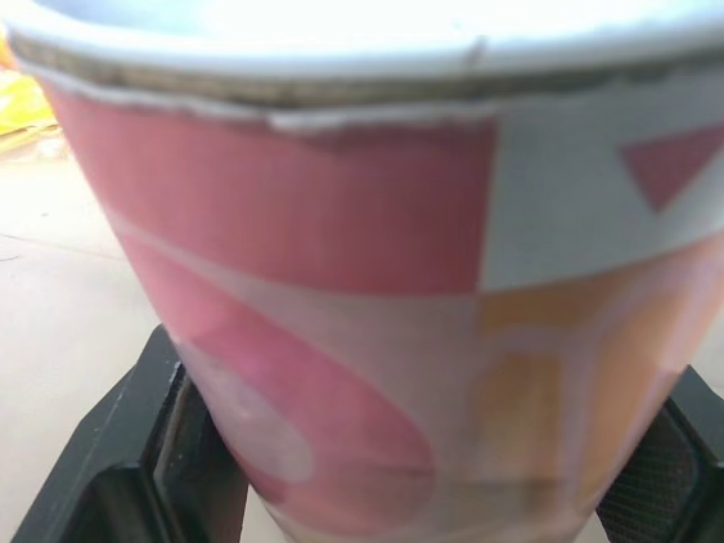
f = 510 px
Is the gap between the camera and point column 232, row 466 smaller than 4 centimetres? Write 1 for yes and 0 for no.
0
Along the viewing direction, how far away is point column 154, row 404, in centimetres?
6.0 centimetres
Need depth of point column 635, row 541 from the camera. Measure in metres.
0.068 metres
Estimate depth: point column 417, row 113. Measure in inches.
1.4 inches
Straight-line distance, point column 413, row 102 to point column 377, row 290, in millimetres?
16 millimetres
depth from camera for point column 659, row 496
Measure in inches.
2.6 inches
